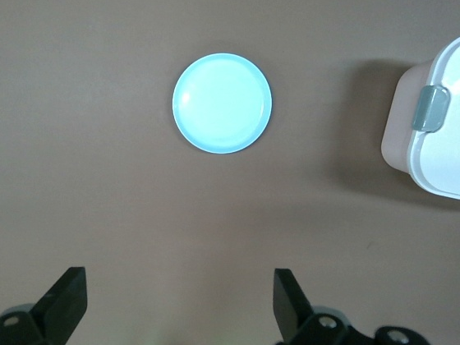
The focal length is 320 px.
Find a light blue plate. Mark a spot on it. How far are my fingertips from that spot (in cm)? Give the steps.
Where the fingertips would meet: at (179, 286), depth ≈ 16.4 cm
Light blue plate: at (222, 94), depth ≈ 60.7 cm
Ahead = object depth − fingertip depth = 60.7 − 16.4 = 44.3 cm
Right of the fingertips ≈ 5.3 cm
Down from the fingertips ≈ -19.8 cm
Straight-line distance = √(ahead² + right² + down²) = √(44.3² + 5.3² + (-19.8)²) = 48.8 cm
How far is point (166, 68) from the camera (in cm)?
60.9
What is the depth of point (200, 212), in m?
0.646
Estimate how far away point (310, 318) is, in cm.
11.2
